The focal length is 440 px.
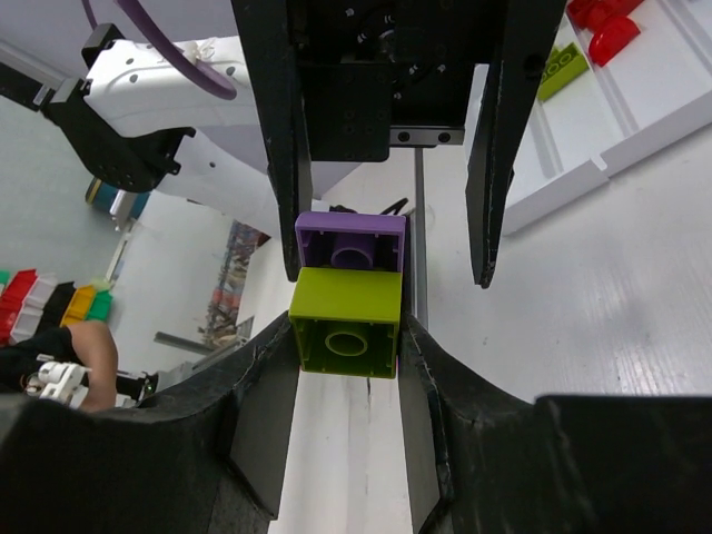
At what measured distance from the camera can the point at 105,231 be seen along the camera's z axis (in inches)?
99.14

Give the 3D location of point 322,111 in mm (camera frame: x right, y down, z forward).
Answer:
(-19, -69, 197)

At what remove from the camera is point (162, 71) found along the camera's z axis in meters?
0.324

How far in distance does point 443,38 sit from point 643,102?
1.213 feet

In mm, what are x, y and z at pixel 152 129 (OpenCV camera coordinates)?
(-180, -114, 368)

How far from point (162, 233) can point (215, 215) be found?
34.3cm

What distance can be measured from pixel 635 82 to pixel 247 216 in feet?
1.443

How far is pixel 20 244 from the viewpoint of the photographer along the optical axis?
7.266ft

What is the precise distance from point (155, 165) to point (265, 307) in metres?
0.586

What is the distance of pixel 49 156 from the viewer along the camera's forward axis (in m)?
2.485

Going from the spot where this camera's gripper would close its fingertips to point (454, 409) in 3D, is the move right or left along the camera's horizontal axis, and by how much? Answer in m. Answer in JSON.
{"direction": "right", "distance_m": 0.019}

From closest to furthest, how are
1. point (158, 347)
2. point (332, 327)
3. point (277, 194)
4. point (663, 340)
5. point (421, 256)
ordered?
point (332, 327)
point (277, 194)
point (663, 340)
point (421, 256)
point (158, 347)

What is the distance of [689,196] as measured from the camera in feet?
1.213

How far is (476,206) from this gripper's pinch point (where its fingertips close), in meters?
0.070

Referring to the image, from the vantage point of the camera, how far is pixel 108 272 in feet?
7.951

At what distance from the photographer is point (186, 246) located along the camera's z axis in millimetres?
2562

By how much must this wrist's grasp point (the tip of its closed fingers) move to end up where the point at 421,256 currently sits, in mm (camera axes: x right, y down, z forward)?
(85, -30, 471)

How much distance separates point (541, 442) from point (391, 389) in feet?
1.793

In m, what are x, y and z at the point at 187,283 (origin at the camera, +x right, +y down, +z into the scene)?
(-0.998, 0.105, 2.450)

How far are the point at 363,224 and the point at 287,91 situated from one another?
0.065 metres

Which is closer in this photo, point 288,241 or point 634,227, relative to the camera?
point 288,241

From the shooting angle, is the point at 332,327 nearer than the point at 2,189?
Yes

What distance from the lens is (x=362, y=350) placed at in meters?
0.135

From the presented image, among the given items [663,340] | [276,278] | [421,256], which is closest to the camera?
[663,340]

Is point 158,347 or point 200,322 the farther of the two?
point 200,322

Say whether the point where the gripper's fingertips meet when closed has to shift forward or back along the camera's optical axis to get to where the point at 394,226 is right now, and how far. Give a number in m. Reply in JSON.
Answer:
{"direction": "back", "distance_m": 0.024}

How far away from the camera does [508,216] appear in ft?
1.573
